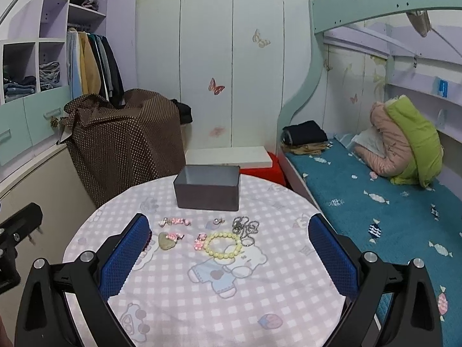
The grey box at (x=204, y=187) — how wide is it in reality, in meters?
0.143 m
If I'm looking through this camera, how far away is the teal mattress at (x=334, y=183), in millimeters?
1011 mm
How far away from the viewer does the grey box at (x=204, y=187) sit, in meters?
0.416 m
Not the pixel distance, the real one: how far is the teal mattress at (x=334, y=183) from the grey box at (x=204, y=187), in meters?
0.889 m
